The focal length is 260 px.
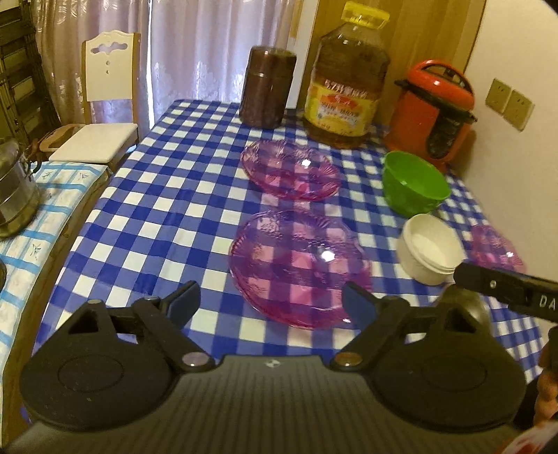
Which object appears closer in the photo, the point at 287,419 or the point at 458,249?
the point at 287,419

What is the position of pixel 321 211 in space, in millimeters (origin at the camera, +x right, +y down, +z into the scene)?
(82, -16, 431)

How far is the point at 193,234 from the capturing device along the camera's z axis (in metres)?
0.352

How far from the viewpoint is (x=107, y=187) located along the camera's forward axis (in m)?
0.381

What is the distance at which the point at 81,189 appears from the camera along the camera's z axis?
737 millimetres

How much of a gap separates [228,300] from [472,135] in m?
0.786

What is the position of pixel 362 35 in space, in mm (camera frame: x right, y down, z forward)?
(192, -395, 426)

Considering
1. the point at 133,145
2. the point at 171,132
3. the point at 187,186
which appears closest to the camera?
the point at 187,186

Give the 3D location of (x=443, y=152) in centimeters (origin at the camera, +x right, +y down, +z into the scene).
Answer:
(42.2, -17.1, 52.7)

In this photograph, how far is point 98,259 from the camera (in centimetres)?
29.0

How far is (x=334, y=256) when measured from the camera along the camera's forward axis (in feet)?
1.203

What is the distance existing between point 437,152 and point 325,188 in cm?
34.4

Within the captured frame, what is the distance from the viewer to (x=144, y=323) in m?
0.074

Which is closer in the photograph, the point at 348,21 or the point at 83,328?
the point at 83,328

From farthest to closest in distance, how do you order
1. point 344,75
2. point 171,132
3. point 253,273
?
point 171,132 → point 344,75 → point 253,273

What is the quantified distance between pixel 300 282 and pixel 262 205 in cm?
14.8

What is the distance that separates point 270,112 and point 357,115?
0.207 m

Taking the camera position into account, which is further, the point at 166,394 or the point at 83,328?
the point at 83,328

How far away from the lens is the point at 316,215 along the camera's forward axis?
1.384 feet

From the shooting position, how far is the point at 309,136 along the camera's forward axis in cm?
61.8

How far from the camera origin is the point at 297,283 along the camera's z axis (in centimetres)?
32.8

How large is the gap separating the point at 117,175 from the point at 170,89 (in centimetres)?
130.3

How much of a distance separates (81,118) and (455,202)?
2.269 metres
